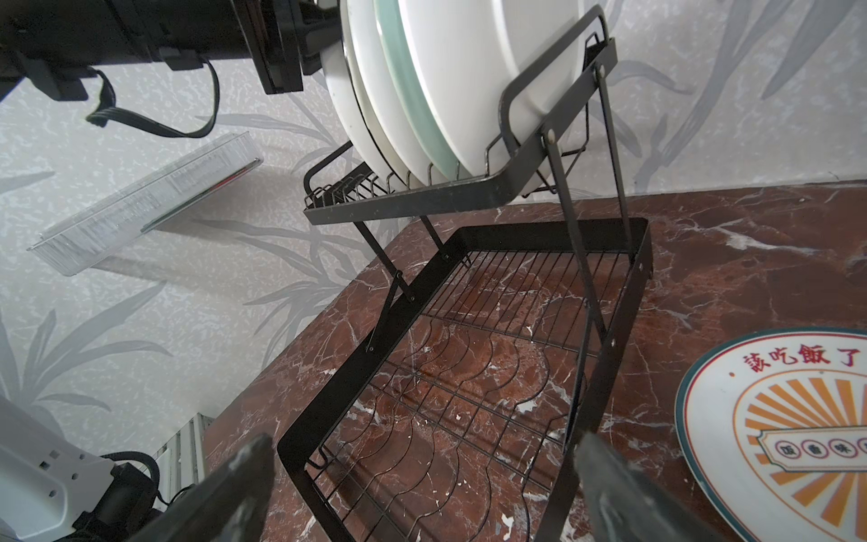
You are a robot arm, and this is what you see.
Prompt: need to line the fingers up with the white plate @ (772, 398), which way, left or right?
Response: Should be right.

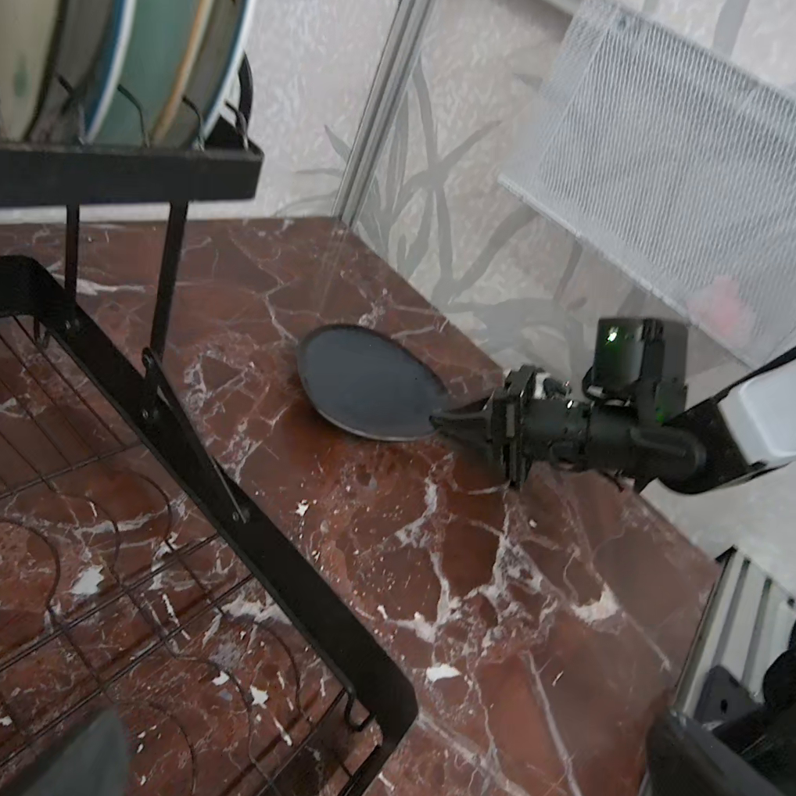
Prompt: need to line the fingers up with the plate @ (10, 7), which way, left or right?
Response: Should be left.

